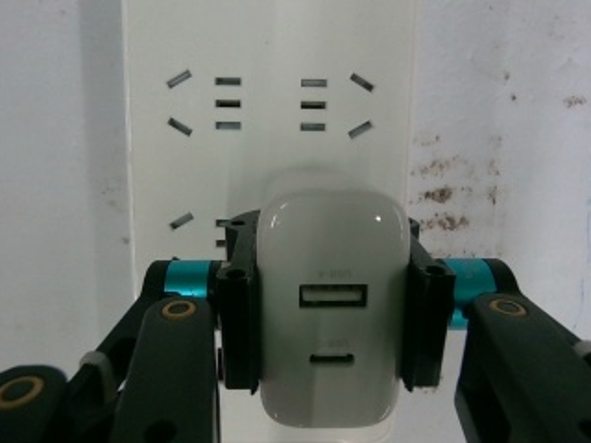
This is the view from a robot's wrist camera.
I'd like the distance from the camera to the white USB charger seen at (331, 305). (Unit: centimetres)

approximately 8.0 centimetres

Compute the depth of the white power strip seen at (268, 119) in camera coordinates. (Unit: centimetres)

approximately 11.8 centimetres

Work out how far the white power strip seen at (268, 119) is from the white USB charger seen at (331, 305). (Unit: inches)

approximately 2.4 inches

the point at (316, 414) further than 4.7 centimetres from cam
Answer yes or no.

yes

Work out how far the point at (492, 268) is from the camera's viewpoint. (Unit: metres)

approximately 0.088 metres

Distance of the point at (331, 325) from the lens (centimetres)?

approximately 8.1 centimetres

